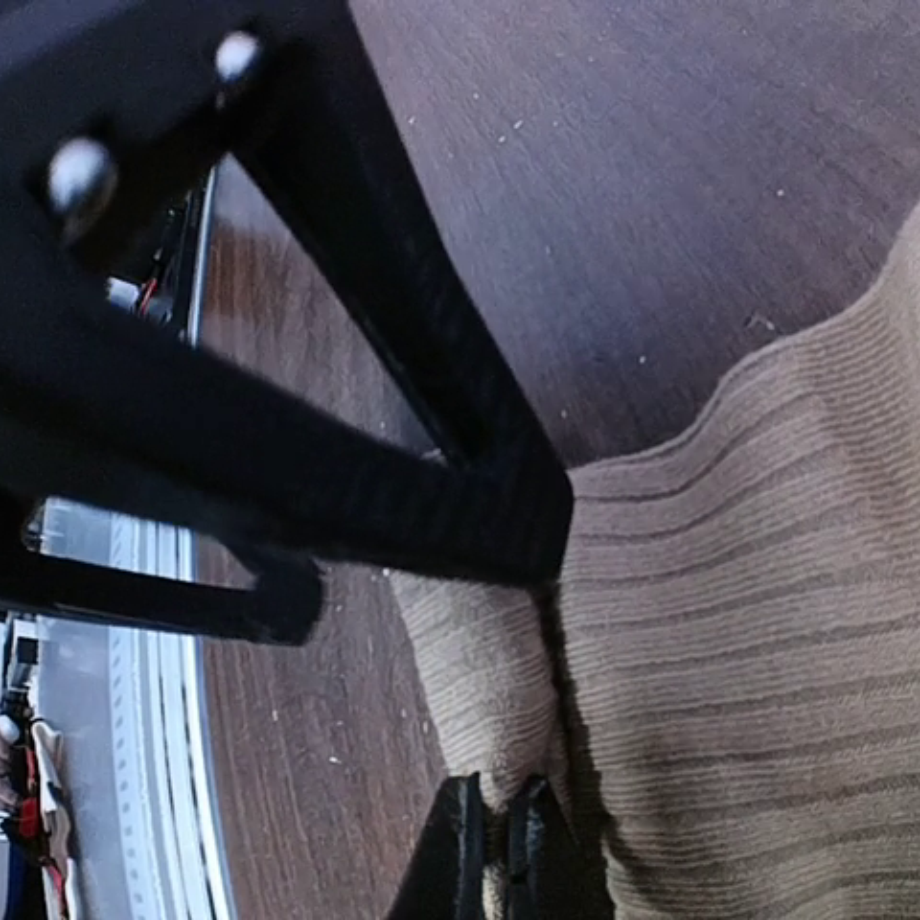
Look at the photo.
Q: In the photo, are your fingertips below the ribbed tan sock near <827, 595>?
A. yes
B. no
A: A. yes
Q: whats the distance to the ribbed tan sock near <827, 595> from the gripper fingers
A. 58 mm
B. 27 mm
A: A. 58 mm
